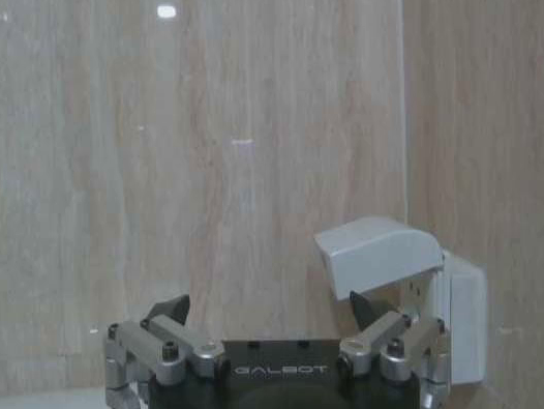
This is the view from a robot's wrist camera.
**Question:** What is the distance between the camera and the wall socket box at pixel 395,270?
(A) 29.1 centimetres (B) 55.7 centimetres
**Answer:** (A)

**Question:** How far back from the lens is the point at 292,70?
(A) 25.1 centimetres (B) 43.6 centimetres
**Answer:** (B)

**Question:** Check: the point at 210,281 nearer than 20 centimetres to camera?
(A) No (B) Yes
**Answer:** (A)

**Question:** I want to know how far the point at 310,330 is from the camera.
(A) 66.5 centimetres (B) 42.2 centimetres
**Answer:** (B)

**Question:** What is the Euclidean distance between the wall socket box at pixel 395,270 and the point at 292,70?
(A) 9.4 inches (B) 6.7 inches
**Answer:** (A)

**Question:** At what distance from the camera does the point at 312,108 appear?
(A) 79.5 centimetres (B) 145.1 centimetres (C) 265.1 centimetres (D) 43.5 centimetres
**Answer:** (D)

